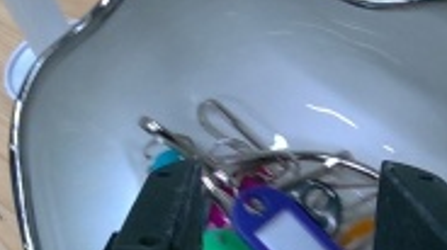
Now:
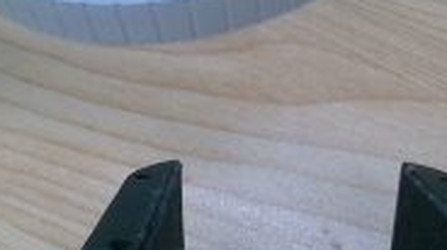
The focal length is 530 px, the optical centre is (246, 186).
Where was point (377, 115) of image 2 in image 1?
out of view
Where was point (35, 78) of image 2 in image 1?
out of view
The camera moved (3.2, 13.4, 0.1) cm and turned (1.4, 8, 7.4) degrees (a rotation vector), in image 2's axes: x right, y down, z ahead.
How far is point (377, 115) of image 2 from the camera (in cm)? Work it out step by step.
Match in image 1: out of view, so can't triangulate
Depth by eye ≈ 14.0 cm
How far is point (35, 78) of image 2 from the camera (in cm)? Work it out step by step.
Match in image 1: out of view, so can't triangulate
Depth by eye ≈ 15.6 cm
